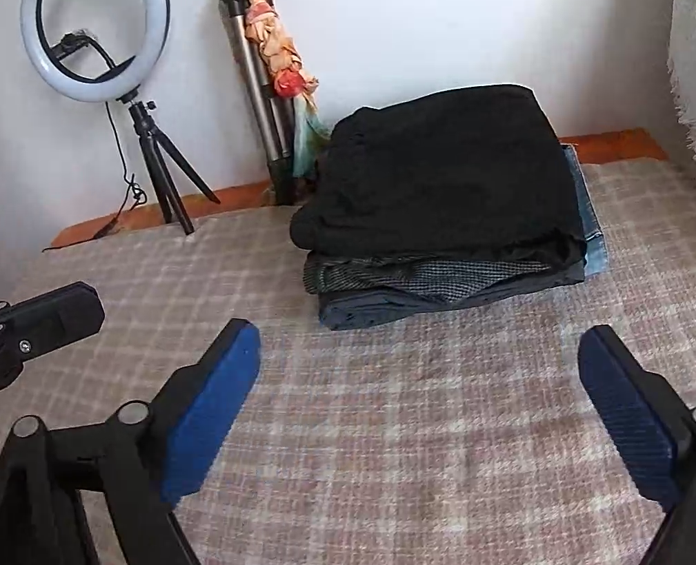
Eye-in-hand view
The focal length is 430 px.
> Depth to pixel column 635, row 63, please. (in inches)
about 16 inches
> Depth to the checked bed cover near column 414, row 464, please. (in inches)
about 11 inches
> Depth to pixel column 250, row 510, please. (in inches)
about 12 inches
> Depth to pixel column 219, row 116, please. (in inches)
about 23 inches
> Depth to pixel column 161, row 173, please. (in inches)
about 23 inches
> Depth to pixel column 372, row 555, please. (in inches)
about 10 inches
